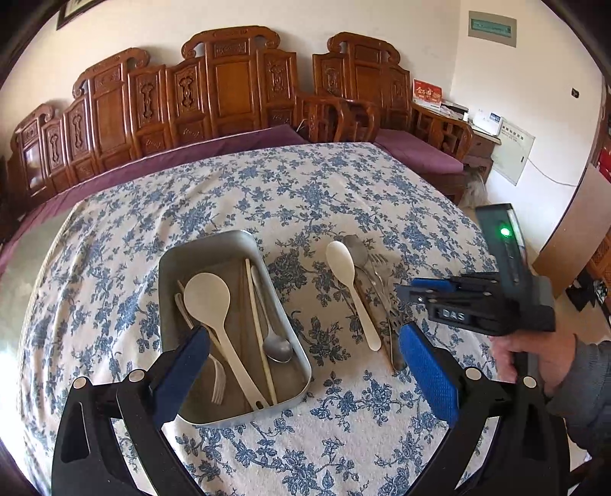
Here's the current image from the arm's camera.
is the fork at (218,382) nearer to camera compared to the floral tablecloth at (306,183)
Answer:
yep
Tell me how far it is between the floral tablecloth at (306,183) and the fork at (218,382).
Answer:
40.7 cm
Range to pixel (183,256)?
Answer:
27.2 cm
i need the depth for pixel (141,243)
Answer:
34.2 cm
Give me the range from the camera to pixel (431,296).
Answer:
20.9 cm
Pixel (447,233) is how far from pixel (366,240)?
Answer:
18.2 cm
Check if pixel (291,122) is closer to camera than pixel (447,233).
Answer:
nope
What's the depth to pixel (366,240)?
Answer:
36.5 cm
